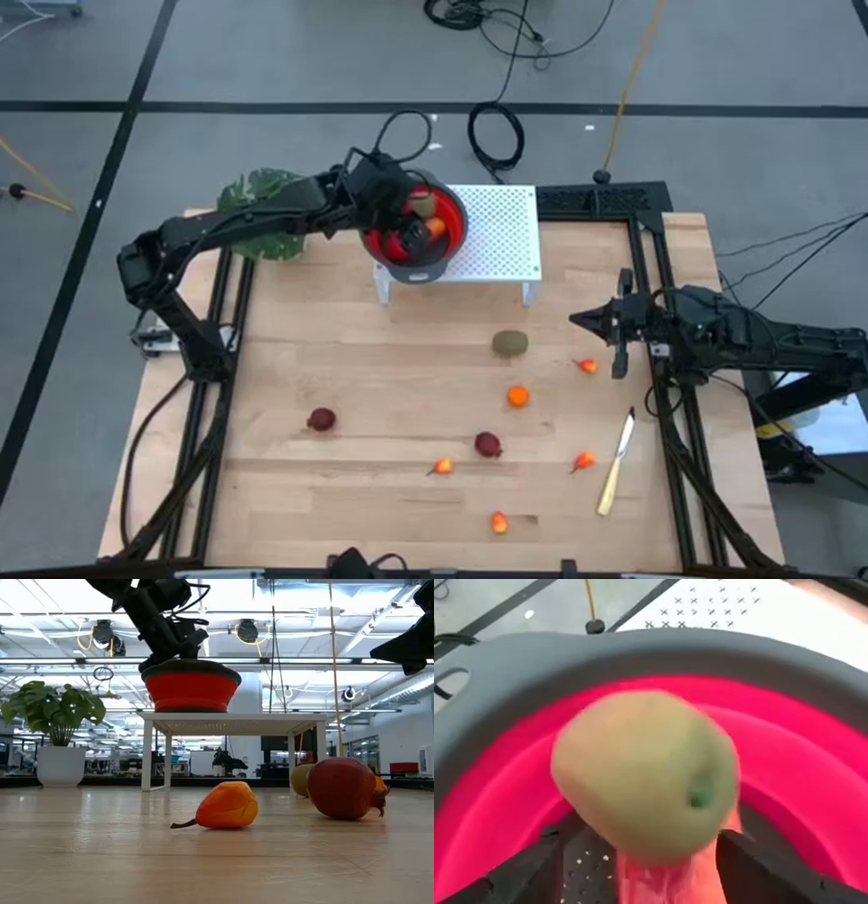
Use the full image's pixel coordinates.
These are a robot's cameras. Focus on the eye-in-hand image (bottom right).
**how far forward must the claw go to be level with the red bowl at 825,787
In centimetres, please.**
3.6 cm

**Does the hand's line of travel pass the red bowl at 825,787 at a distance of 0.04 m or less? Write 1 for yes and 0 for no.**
0

